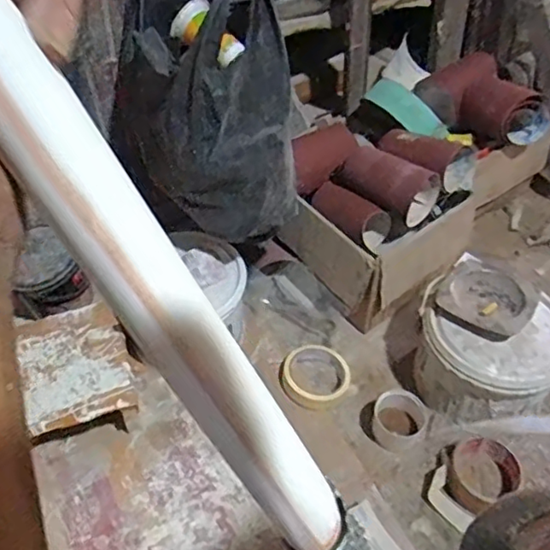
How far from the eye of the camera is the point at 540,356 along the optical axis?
775 millimetres

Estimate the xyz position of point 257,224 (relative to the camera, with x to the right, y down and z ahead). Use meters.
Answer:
(-0.023, -0.066, 0.756)

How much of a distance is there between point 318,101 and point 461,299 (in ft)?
1.811

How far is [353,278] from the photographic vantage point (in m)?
0.864

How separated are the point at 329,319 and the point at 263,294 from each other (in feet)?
0.372

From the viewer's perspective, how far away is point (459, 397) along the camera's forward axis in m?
0.807

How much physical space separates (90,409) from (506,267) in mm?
726

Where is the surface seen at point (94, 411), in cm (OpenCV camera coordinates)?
(-23.5, 17.6, 76.5)

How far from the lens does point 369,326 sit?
0.952m

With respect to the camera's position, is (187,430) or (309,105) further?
(309,105)

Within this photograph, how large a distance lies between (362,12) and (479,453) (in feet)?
2.244

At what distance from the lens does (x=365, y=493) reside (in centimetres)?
78.4

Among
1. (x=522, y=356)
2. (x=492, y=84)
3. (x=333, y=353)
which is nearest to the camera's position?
(x=522, y=356)

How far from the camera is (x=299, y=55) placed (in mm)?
1131

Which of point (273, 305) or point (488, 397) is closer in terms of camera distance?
point (488, 397)

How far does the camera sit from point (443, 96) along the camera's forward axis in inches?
41.54

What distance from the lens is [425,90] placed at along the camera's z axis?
106.4 cm

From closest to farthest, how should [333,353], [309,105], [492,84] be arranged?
[333,353] → [492,84] → [309,105]

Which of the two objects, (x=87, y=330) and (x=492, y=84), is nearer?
(x=87, y=330)

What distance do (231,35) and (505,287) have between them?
0.502m

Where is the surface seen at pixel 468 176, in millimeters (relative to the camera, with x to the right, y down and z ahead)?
(292, -151, 901)

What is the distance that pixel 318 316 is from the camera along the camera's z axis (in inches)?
38.17

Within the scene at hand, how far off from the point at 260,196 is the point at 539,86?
65.5cm
